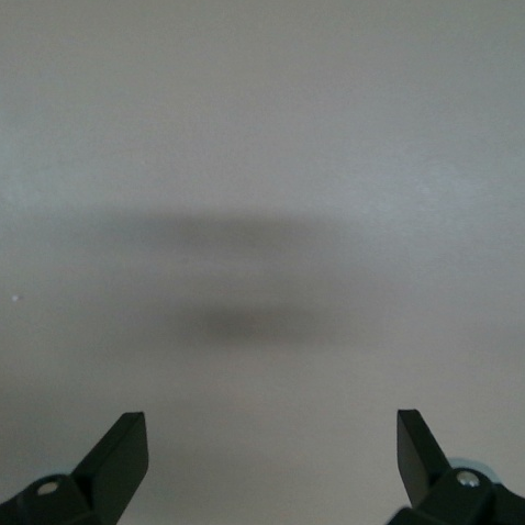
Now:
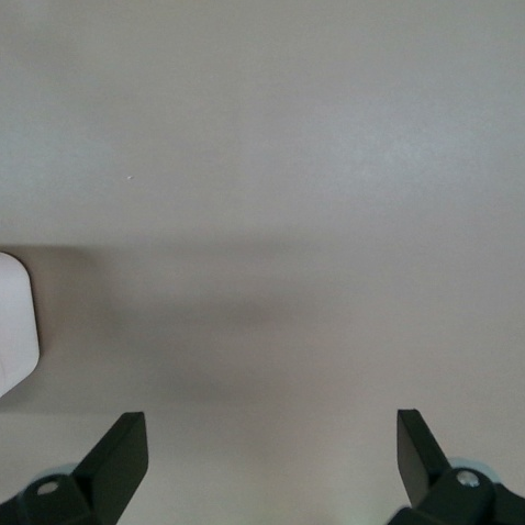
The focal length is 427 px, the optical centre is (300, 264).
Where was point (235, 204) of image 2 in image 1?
[167, 349]
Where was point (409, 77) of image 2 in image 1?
[437, 184]
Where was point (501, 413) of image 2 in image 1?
out of view
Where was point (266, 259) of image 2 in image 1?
[209, 431]
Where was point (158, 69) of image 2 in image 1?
[63, 147]
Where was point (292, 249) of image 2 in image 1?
[248, 420]
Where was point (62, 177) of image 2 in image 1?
out of view
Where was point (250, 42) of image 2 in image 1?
[201, 116]
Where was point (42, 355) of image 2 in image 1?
out of view
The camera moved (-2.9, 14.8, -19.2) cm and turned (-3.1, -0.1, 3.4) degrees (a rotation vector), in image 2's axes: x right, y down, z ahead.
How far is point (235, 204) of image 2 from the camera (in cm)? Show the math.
Same point in image 1: (167, 349)
Lens distortion: small
Corrected for the turn = (167, 349) rotated by (3.1, 0.1, -3.4) degrees = (174, 333)
Disparity in y = 333 − 204 = 129 px
Pixels from centre = 333 − 264 = 69 px
Depth = (focal length × move down − pixels from centre × move ahead) / disparity = (427 × 14.8 − 69 × (-19.2)) / 129 = (6319.6 − (-1324.8)) / 129 = 7644.4 / 129 = 59.3 cm
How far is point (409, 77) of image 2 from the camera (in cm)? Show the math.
Same point in image 1: (437, 184)
Lens distortion: small
Corrected for the turn = (437, 184) rotated by (3.1, 0.1, -3.4) degrees = (434, 152)
Disparity in y = 152 − 77 = 75 px
Pixels from centre = 152 − 264 = -112 px
Depth = (focal length × move down − pixels from centre × move ahead) / disparity = (427 × 14.8 − (-112) × (-19.2)) / 75 = (6319.6 − 2150.4) / 75 = 4169.2 / 75 = 55.6 cm
